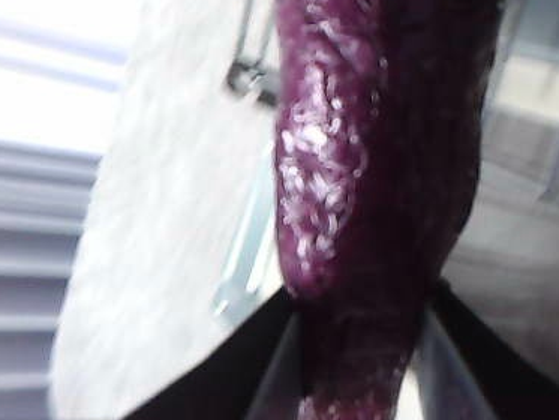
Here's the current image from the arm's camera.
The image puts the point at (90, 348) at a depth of 60.9 cm.
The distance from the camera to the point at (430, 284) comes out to 11.3 cm.
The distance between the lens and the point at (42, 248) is 135.6 cm.
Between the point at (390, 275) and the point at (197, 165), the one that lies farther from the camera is the point at (197, 165).
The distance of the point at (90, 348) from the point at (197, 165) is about 22.8 cm.
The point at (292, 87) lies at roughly 9.8 cm from the camera.
